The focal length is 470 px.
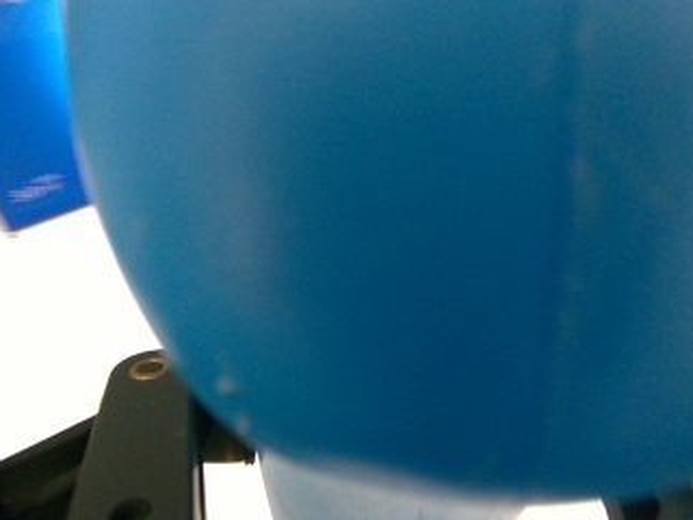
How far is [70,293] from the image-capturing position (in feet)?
1.087

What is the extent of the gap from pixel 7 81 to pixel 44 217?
0.112m

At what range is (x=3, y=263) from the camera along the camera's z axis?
0.349 meters

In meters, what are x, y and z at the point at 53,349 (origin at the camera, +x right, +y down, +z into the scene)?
(-0.190, 0.058, 0.298)

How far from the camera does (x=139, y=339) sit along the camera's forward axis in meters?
0.307

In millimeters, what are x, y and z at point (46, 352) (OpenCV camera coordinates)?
(-193, 59, 297)

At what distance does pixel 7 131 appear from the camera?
1.082 ft

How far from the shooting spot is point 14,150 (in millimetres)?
340

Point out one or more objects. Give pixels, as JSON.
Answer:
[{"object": "blue bottle", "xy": [462, 217]}]

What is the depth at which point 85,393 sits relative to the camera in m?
0.279

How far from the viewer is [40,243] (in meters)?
0.365

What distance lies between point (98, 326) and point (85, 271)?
0.056 metres

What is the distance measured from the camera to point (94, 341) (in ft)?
0.996
